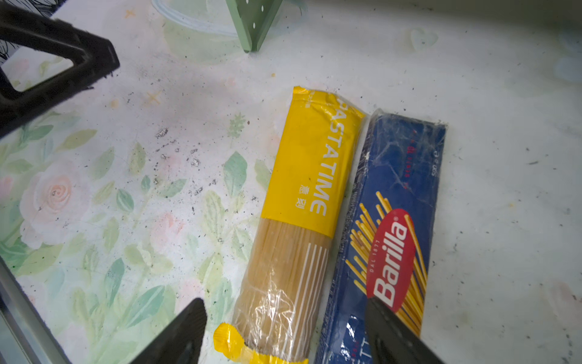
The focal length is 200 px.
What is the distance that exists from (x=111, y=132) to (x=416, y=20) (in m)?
0.441

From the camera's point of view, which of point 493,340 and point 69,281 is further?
point 69,281

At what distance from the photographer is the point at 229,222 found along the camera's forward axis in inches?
9.21

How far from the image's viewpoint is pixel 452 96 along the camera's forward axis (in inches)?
9.31

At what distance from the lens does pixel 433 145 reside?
18.5cm

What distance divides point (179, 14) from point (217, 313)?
42.0 centimetres

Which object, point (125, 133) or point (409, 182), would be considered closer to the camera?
point (409, 182)

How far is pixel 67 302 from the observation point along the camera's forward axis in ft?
0.779

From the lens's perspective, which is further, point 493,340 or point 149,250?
point 149,250

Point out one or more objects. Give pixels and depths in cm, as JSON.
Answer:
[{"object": "dark blue Barilla box", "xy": [399, 205], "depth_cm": 17.4}, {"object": "yellow bag", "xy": [312, 189], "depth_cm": 19.6}]

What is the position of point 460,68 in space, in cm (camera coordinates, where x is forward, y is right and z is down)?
(24.4, 21.0, -13.9)

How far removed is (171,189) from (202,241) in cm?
7.6

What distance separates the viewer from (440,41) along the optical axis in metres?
0.257

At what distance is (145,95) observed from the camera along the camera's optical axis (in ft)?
0.983

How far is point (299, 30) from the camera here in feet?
0.955

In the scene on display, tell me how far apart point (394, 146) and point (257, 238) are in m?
0.153

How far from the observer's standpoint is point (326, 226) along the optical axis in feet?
0.623

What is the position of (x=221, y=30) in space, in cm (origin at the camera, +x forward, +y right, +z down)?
(31.2, -9.7, -23.1)
